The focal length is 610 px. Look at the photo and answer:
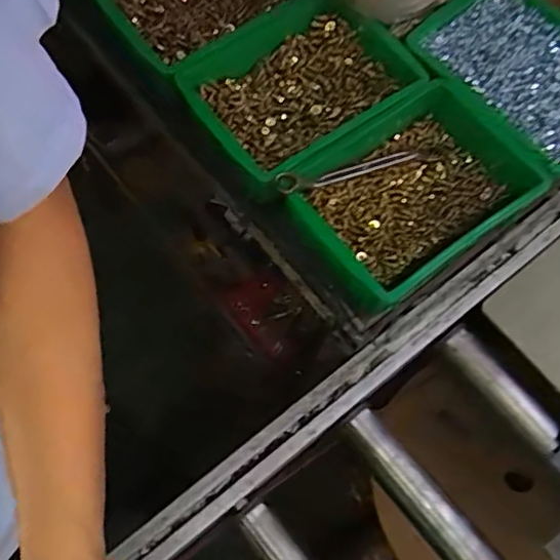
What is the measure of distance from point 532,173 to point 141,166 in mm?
678

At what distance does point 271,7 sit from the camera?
30.42 inches

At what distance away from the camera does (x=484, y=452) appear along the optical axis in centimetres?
88.8

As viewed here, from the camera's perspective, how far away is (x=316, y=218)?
2.123ft

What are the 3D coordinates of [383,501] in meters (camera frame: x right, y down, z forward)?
(0.140, 0.302, 0.834)

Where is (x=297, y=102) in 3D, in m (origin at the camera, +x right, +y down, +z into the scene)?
(0.022, -0.218, 0.757)

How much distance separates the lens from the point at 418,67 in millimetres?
742

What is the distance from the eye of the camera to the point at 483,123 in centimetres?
72.0

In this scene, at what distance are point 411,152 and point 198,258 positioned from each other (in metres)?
0.505

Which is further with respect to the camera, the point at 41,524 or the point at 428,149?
the point at 428,149

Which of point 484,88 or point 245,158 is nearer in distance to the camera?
point 245,158

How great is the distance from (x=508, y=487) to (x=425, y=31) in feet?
2.011

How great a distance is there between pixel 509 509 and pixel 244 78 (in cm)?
66.6

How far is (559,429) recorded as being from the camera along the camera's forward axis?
66.0 centimetres

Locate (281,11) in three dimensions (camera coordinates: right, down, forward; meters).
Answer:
(0.002, -0.336, 0.775)

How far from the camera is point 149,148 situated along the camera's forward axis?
1.060m

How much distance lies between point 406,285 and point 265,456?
0.740 feet

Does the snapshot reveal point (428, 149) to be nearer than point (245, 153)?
No

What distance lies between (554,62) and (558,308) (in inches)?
11.64

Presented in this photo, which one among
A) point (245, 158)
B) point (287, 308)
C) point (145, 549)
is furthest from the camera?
point (287, 308)

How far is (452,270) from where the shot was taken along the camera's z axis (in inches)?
27.75

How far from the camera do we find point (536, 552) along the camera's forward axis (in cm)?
79.7

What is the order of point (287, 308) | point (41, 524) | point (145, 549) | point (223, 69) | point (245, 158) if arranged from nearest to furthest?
1. point (41, 524)
2. point (145, 549)
3. point (245, 158)
4. point (223, 69)
5. point (287, 308)
